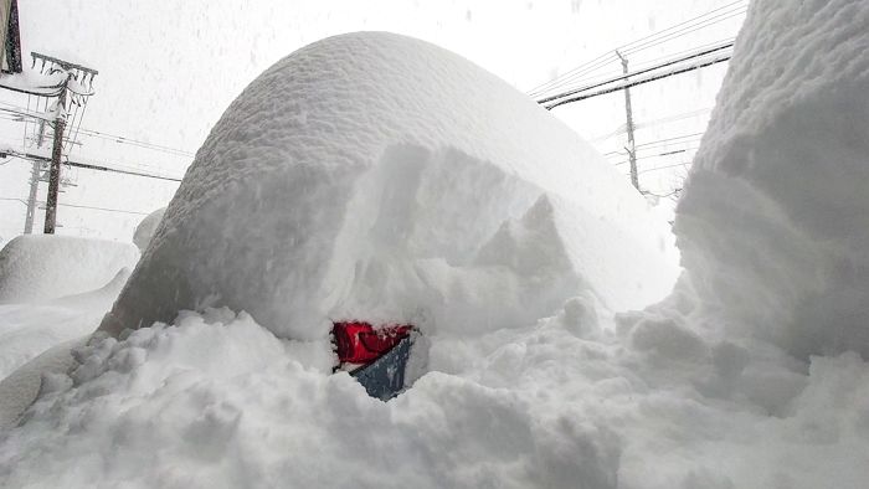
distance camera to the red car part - 1.98 m.
